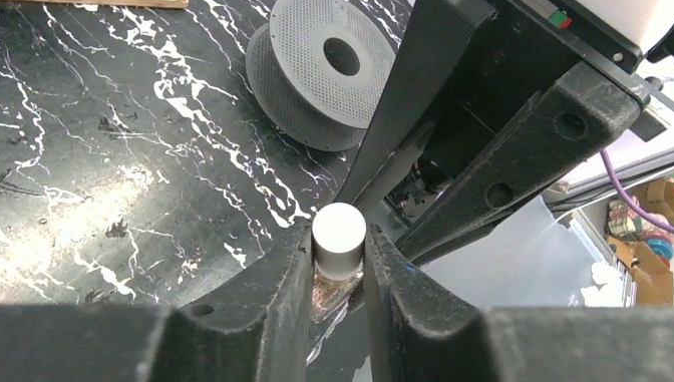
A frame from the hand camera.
Need to know the nearer one: point (641, 240) or point (537, 37).
(a) point (641, 240) (b) point (537, 37)

(b)

Compute the depth of point (45, 65) in camera coordinates.
(a) 74.1 centimeters (b) 38.8 centimeters

(b)

i need the depth for point (320, 344)
(a) 44.9 centimeters (b) 113.6 centimeters (c) 71.4 centimeters (d) 180.6 centimeters

(a)

How much distance lies between point (641, 240) and point (91, 1), point to point?
(a) 318.1 centimeters (b) 587.1 centimeters

(a)

i need the depth for point (411, 257)
(a) 31.5 centimeters (b) 8.3 centimeters (c) 4.3 centimeters (d) 16.2 centimeters

(d)

